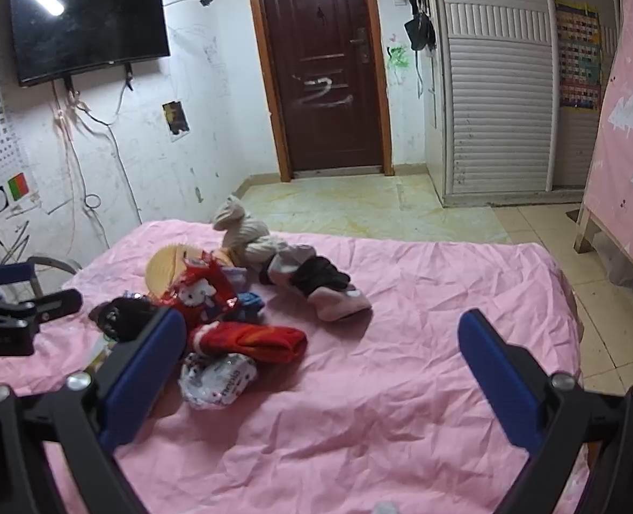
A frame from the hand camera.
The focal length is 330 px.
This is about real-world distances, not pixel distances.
> Kindly provide the distance between the spot at (473, 182) and the spot at (94, 359).
Estimated: 2.04 m.
> How far from the camera would you say the spot at (473, 182) is?
It's about 1.83 m away.
> Which one's nearer, the spot at (317, 272) or the spot at (564, 97)?
The nearer one is the spot at (317, 272).
> Please tell me the depth of the spot at (94, 359) as seen from the camera.
The camera is 0.24 m from the spot at (94, 359).
> Compare the spot at (401, 320) with the spot at (278, 81): which one is closer to the camera?
The spot at (401, 320), it seems.
> the depth at the spot at (310, 129)?
2.45 m from the camera.
